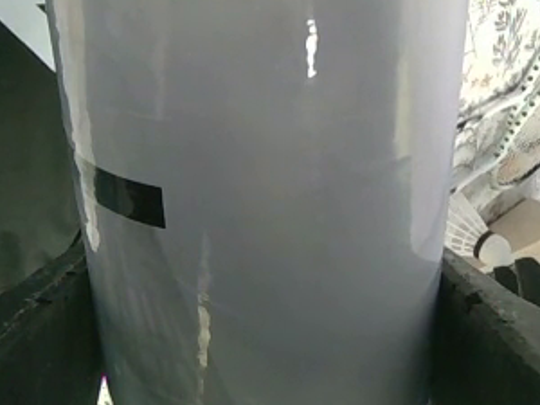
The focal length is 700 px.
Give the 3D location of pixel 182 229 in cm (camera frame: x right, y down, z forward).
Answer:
(-1.1, 0.3, 9.2)

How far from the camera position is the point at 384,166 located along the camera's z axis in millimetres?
92

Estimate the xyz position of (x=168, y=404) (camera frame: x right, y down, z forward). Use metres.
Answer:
(-0.016, 0.031, 0.110)

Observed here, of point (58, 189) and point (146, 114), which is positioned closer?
point (146, 114)

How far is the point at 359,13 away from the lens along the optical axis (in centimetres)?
8.0

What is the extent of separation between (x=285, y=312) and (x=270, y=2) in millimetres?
42

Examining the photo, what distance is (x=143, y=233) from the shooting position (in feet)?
0.31

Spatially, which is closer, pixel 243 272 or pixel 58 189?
pixel 243 272

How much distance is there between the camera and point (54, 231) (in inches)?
11.97

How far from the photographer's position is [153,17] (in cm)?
8.0

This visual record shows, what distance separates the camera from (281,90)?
8.2 centimetres

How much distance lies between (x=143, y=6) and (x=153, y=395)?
0.06 metres

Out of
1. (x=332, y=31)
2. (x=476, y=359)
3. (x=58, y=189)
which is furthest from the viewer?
(x=58, y=189)

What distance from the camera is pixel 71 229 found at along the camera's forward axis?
0.31 metres

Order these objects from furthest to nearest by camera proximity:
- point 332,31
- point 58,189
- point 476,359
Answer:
point 58,189 → point 476,359 → point 332,31

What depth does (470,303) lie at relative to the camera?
4.29 inches

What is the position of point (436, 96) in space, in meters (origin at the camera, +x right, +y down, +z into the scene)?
(0.022, -0.014, 0.093)

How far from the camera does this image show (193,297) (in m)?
0.10

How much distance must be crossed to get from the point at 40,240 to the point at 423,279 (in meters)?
0.23

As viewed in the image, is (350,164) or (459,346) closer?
(350,164)

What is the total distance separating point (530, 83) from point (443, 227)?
51.3cm
